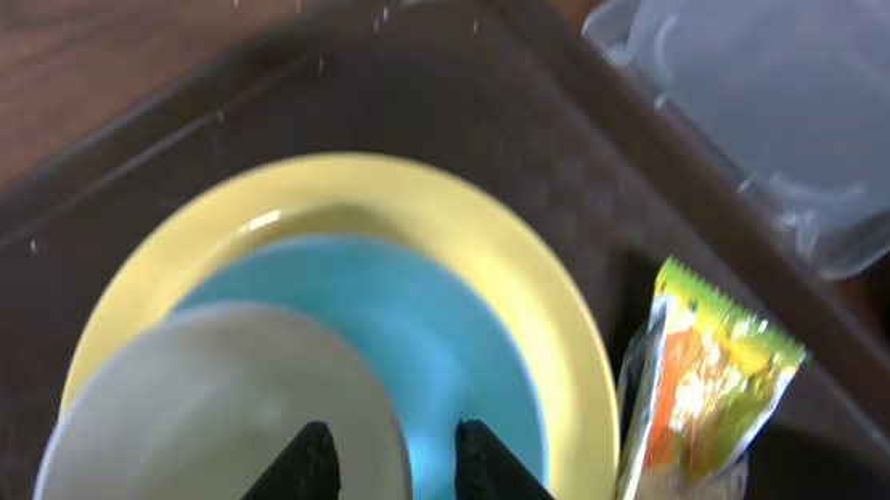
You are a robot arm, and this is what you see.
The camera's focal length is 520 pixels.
Say someone nudges the snack wrapper near <710, 365> straight toward the middle of the picture. Would it slide right or left?

left

Turning the photo upside down by spinning it 180 degrees, on which side would the snack wrapper near <710, 365> appear, right or left?

left

